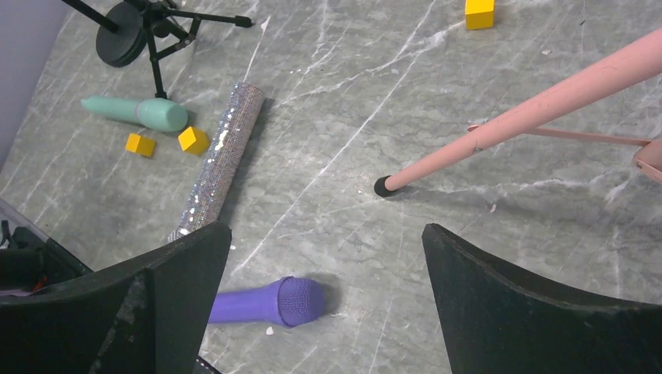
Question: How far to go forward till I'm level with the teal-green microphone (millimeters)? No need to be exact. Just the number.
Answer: 274

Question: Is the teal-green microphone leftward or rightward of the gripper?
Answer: left

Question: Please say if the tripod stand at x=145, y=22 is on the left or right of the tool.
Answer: left

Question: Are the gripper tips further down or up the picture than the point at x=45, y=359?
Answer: up

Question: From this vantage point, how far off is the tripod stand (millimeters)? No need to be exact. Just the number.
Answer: 433

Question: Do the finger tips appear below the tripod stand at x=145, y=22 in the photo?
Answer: yes

